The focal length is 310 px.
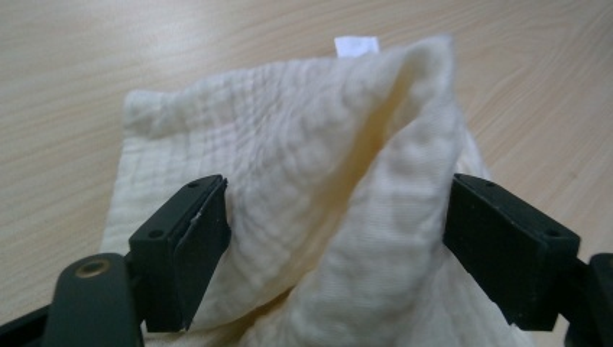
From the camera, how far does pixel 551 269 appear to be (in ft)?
0.201

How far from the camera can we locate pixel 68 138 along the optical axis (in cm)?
15.1

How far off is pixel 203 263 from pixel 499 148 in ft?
0.658

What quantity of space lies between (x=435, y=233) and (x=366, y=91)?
0.048m

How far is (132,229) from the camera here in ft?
0.385

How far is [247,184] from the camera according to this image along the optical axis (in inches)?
4.62

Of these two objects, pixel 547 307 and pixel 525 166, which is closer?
pixel 547 307

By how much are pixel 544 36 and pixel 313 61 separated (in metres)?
0.269

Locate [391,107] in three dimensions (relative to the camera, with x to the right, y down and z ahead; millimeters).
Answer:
(27, -21, 100)

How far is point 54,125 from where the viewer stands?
0.153m

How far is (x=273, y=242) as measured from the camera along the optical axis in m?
0.103

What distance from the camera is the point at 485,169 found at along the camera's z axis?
186 mm

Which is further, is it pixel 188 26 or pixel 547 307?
pixel 188 26

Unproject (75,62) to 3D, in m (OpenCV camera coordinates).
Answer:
(-0.129, -0.062, 0.175)

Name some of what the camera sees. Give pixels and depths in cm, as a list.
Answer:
- cloth [326,210]: 10.5 cm

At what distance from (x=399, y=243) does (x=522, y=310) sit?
1.12 inches

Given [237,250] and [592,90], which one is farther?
[592,90]

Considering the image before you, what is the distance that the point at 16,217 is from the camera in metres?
0.129
